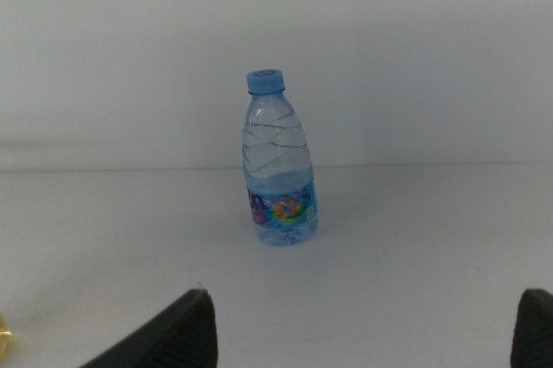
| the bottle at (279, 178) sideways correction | 6.1 cm to the left |
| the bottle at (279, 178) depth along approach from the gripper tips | 32.9 cm |
